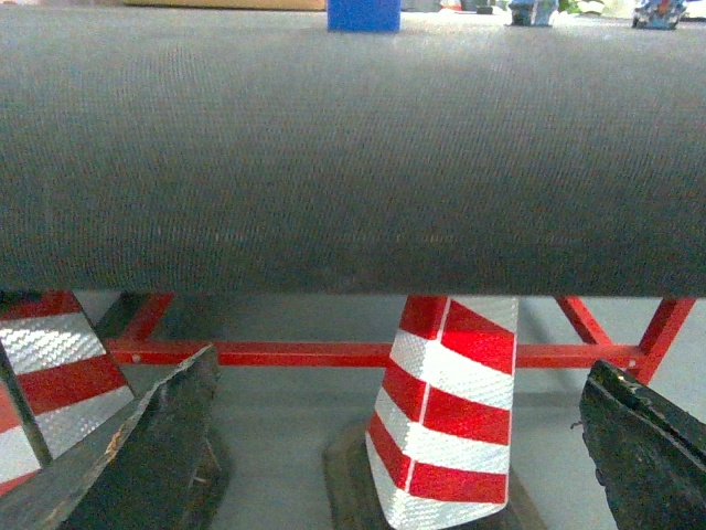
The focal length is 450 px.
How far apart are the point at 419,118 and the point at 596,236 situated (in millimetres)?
69

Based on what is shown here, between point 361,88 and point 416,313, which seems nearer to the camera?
point 361,88

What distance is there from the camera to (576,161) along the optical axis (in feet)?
0.463

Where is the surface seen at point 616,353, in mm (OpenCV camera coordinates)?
(567, 174, 991)

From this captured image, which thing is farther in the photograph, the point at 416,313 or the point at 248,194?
the point at 416,313

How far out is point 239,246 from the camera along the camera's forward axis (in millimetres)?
143

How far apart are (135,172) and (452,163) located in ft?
0.323

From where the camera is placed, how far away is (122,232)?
14.0cm

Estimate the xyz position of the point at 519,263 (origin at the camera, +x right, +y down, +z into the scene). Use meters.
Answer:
(0.053, -0.004, 0.150)

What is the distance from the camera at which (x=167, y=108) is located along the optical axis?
145 millimetres

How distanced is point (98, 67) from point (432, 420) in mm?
562

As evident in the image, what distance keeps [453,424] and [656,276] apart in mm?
511

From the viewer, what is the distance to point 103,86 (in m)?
0.149

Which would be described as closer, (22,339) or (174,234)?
(174,234)

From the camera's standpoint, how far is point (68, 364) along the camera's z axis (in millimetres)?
571

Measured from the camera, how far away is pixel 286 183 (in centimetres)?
13.9

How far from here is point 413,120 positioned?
0.144 meters
